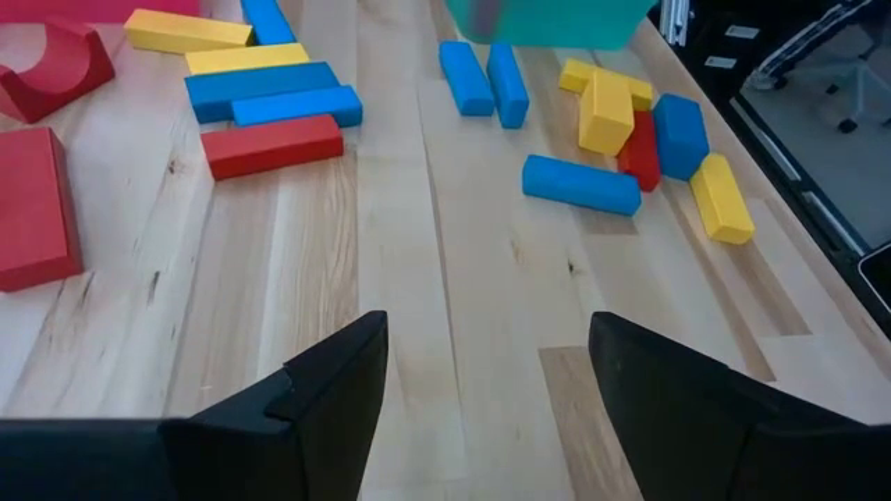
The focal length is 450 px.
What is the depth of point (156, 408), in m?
0.177
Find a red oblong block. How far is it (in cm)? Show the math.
Position in the image: (638, 155)
Edge pixels: (621, 151), (656, 151)
Span in the image = 656 - 621 = 35 px
Real span ≈ 2.4 cm
Depth = focal length · real span / span in the image = 450 · 2.4 / 35 = 30.9 cm
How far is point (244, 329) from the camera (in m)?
0.203
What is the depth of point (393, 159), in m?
0.287
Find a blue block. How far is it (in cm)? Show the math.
Position in the image: (561, 181)
Edge pixels: (522, 173), (641, 198)
Span in the image = √((641 - 522)² + (198 - 173)²) = 122 px
Real span ≈ 7.8 cm
Depth = focal length · real span / span in the image = 450 · 7.8 / 122 = 28.8 cm
